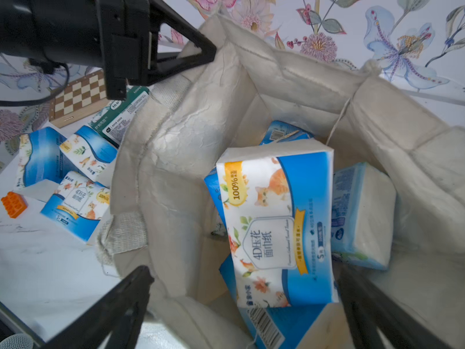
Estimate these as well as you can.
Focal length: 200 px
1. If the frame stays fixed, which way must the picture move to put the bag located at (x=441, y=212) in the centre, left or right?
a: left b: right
a
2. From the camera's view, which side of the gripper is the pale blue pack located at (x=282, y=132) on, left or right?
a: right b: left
a
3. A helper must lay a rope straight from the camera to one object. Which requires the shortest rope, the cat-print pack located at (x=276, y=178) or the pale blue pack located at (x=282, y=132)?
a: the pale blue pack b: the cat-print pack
b
